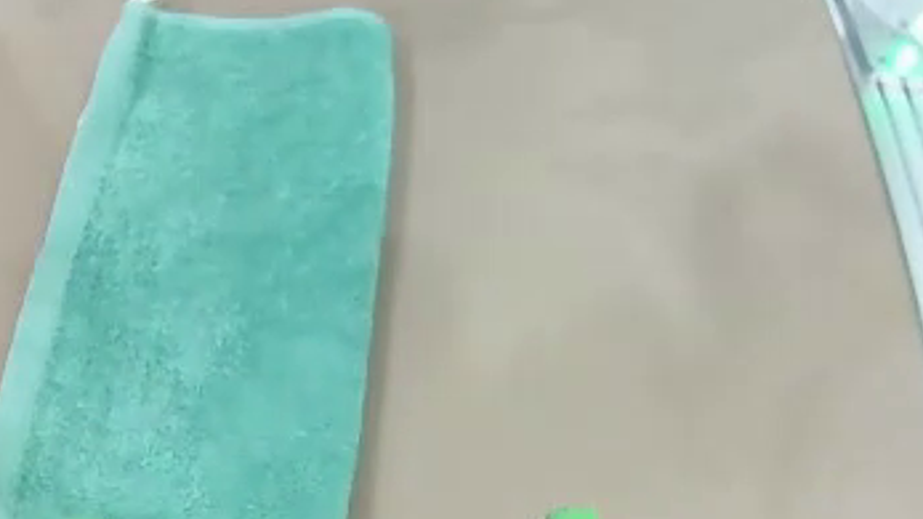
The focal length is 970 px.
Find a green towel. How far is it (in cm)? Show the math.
Pixel: (187, 360)
Edges: (34, 269), (371, 319)
Apparent size = sqrt((371 - 34)^2 + (319 - 269)^2) = 341 px
Physical size ≈ 17.9 cm
Distance = focal length * physical size / apparent size = 970 * 17.9 / 341 = 50.9 cm
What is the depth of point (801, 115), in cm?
54.9
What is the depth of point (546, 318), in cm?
48.1
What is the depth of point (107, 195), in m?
0.515
